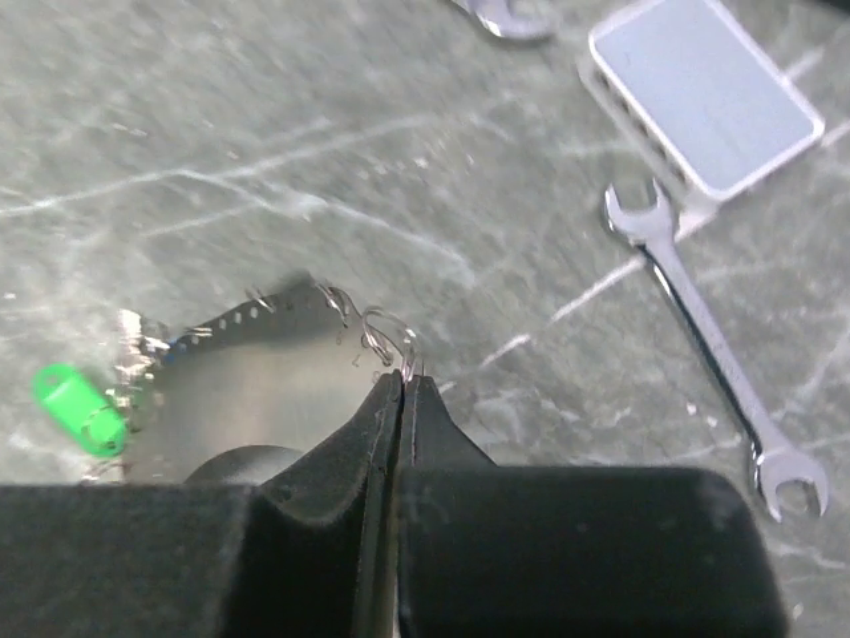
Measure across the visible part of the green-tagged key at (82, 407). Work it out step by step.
Actual size: about 2.3 cm
Endpoints: (63, 427), (100, 391)
Size in pixels = sqrt((100 - 63)^2 + (427 - 391)^2) = 52 px
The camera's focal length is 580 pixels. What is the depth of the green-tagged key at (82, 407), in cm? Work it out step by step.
Depth = focal length * actual size / size in pixels = 580 * 2.3 / 52 = 25.7 cm
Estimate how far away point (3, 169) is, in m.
0.29
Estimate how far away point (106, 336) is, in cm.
27.0
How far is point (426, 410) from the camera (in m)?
0.11
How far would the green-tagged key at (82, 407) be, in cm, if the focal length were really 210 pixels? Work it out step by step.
Depth = focal length * actual size / size in pixels = 210 * 2.3 / 52 = 9.3 cm
